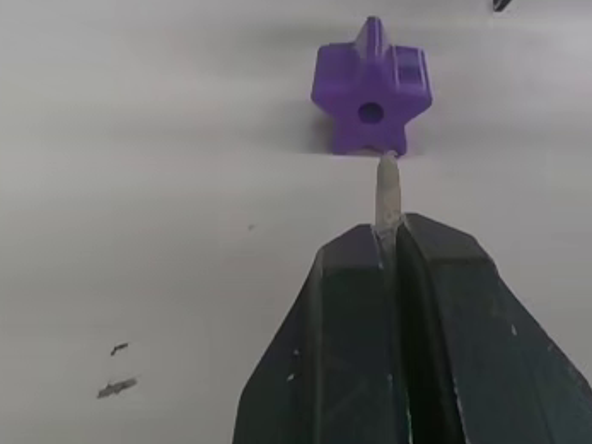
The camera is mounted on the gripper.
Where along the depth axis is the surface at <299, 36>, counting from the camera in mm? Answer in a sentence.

The camera is 253 millimeters from the surface at <299, 36>.

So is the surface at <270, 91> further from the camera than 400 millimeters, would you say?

nope

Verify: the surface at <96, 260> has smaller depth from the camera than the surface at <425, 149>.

yep

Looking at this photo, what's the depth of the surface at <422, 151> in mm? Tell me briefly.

About 199 millimeters.

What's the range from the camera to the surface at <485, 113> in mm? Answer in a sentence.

Its depth is about 214 millimeters.

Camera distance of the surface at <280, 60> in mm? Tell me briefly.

Depth: 239 millimeters.

